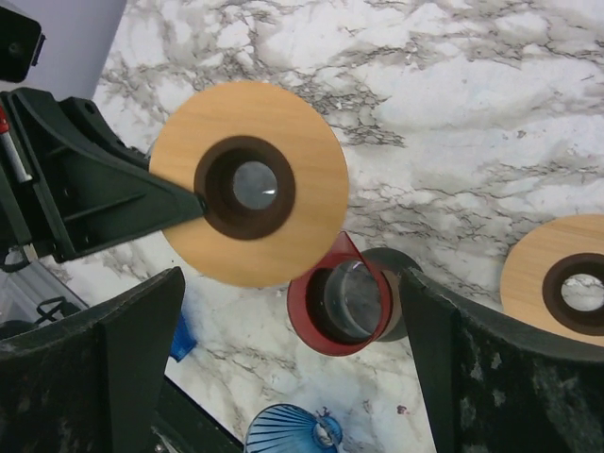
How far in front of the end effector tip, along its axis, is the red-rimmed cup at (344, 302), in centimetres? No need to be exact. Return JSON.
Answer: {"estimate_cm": 11}
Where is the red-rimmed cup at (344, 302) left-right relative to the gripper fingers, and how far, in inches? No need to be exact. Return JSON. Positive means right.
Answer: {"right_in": 2}
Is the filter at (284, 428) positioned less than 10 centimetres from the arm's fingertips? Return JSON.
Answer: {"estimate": false}
